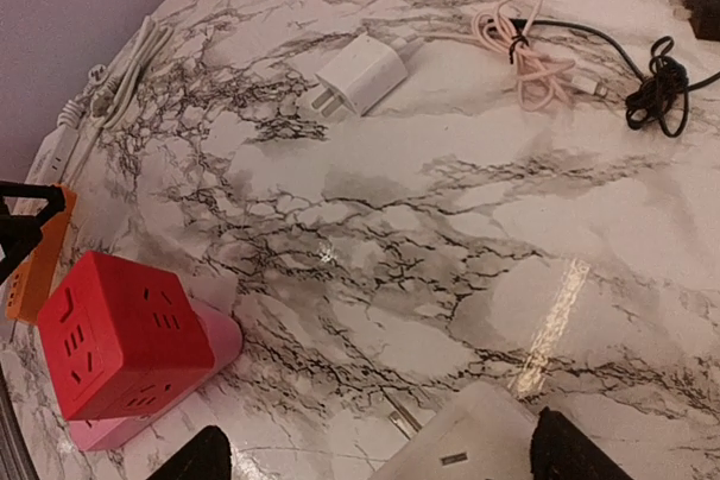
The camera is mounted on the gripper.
Query: To have a horizontal scan of the image reach the white two-pin plug before the red cube socket, should it begin at the left or right edge? Format: JSON
Result: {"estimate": "right"}
Query: To keep a tool well away from the red cube socket, on which side of the white two-pin plug should it wait, left or right in the image? Format: JSON
Result: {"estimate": "right"}
Query: If an ultrasonic sensor beside the lens pinged both, which echo would return last: the red cube socket or the white two-pin plug? Format: JSON
Result: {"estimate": "the white two-pin plug"}
Query: Towing the red cube socket and the white two-pin plug away from the lens together, is the white two-pin plug the trailing one? Format: JSON
Result: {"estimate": "no"}
Query: A graduated filter darkens the photo progressively toward its top edge. Which of the white two-pin plug or the red cube socket gets darkened more? Format: JSON
Result: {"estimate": "the white two-pin plug"}
